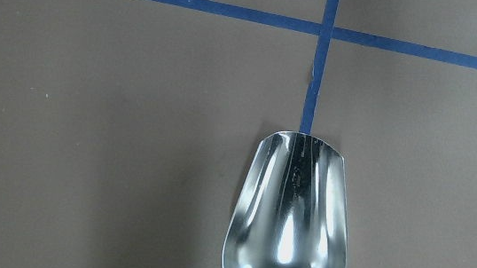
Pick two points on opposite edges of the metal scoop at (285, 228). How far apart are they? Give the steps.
True size ≈ 9.7 cm
Edge pixels: (229, 227), (346, 230)
Size in pixels = sqrt((346 - 229)^2 + (230 - 227)^2) = 117 px
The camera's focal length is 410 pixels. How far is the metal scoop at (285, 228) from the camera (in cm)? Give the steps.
Distance from the camera = focal length * true size / size in pixels = 410 * 9.7 / 117 = 34.0 cm
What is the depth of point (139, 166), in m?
0.350
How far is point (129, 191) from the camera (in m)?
0.351
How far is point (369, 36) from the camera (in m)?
0.350
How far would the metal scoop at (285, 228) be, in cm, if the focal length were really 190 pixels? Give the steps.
Distance from the camera = focal length * true size / size in pixels = 190 * 9.7 / 117 = 15.8 cm
